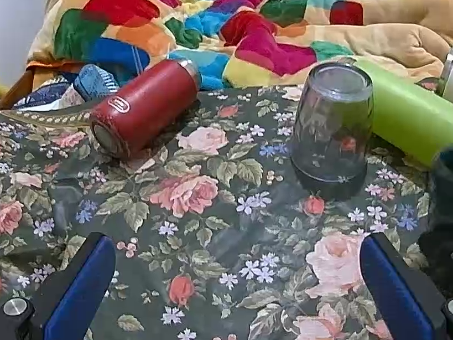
<question>Which way would a fan aimed from the green bottle at x=425, y=113 at the red bottle at x=142, y=106 push the air, left or right as seen by the camera?</question>
<answer>Left.</answer>
<question>After a horizontal flip of the picture, which one should I tell a viewer is the leftmost, the green bottle at x=425, y=113 or the red bottle at x=142, y=106?</question>
<answer>The green bottle.</answer>
